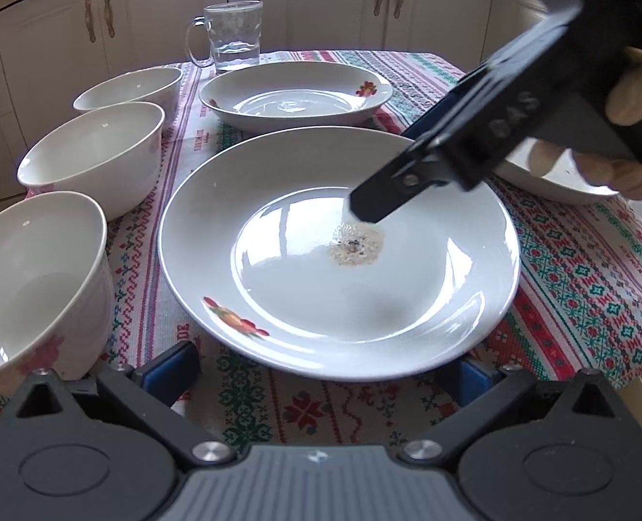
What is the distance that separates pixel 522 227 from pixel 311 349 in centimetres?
17.6

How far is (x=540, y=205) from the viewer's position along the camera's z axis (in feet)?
0.808

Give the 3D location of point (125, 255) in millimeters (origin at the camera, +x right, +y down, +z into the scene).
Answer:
(-120, -3, 198)

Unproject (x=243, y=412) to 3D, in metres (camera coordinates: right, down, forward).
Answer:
(-0.032, 0.063, 0.137)

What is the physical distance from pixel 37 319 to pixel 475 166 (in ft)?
0.704

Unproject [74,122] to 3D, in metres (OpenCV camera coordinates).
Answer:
(-0.196, -0.111, 0.223)

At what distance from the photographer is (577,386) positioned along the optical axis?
0.232 feet

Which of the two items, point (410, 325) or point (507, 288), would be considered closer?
point (507, 288)

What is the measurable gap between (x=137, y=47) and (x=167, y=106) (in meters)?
0.819

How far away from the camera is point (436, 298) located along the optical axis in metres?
0.175

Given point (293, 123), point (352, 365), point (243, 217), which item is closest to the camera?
point (352, 365)

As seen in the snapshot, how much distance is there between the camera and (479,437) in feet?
0.204

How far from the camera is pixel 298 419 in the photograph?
0.136 meters

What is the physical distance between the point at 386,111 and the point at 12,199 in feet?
4.636

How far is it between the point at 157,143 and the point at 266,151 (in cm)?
7.3

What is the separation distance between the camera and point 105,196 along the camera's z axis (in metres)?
0.189

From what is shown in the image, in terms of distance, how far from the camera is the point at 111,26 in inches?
28.93

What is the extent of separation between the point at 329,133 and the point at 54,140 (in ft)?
0.704

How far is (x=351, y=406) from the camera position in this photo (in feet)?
0.461

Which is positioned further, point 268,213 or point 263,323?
point 268,213

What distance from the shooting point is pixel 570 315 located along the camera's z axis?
0.172 m

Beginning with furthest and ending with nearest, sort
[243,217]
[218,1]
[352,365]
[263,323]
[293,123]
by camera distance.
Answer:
[218,1]
[293,123]
[243,217]
[263,323]
[352,365]

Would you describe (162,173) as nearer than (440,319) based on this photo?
No
